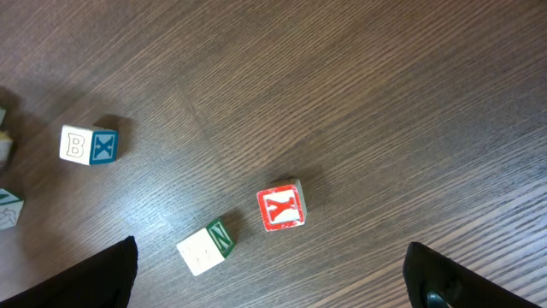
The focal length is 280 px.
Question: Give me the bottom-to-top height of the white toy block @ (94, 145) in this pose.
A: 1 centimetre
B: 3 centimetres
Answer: B

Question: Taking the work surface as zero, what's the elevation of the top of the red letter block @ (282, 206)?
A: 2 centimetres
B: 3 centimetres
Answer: B

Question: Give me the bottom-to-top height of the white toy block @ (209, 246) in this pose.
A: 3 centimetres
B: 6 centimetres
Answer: A

